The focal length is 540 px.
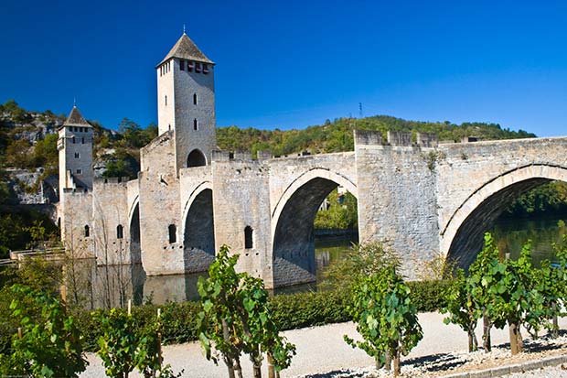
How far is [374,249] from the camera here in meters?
17.9

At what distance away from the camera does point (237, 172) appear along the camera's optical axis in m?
25.0

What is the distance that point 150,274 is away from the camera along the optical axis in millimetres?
31297

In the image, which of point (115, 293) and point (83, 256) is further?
point (83, 256)

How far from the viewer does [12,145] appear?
66.4 metres

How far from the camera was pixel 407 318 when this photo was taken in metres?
8.66

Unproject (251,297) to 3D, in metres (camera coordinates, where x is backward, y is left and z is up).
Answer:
(-7.80, 0.47, -1.58)

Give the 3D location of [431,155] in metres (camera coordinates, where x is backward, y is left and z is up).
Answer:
(-19.84, -5.47, 1.25)

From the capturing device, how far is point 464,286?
10211mm

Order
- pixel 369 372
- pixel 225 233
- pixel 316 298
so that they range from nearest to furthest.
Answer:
pixel 369 372, pixel 316 298, pixel 225 233

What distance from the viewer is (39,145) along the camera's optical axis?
213 ft

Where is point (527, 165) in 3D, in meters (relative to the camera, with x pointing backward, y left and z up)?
(-17.52, -7.96, 0.78)

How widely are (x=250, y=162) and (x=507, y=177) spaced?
11.6 meters

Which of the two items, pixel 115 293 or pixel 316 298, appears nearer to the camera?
pixel 316 298

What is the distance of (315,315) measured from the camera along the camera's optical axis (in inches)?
595

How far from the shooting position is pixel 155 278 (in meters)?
30.6

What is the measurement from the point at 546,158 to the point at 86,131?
42541 mm

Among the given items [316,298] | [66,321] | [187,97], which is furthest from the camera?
[187,97]

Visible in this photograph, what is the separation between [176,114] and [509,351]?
2482 centimetres

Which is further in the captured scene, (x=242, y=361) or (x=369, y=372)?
(x=242, y=361)

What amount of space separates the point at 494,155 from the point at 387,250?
4.91 meters

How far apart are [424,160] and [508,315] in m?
11.0

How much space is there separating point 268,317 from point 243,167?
17.4m
